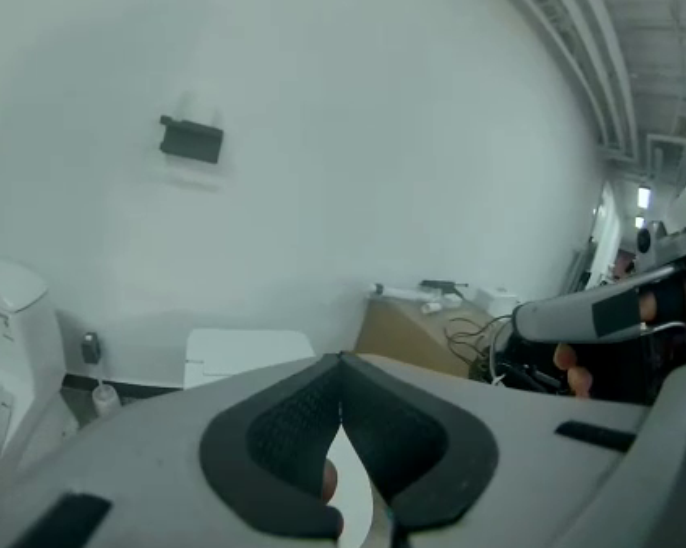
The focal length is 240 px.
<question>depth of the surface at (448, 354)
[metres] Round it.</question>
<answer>Its depth is about 0.74 m.</answer>
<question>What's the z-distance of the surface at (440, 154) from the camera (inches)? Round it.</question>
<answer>38 in.</answer>
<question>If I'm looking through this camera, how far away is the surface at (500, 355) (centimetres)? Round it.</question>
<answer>Estimated at 66 cm.</answer>
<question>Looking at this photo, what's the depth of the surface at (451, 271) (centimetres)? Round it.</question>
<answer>132 cm or so.</answer>
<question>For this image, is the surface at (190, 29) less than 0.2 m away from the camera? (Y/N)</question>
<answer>N</answer>
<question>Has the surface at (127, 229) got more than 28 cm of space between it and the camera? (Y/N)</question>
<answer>Y</answer>
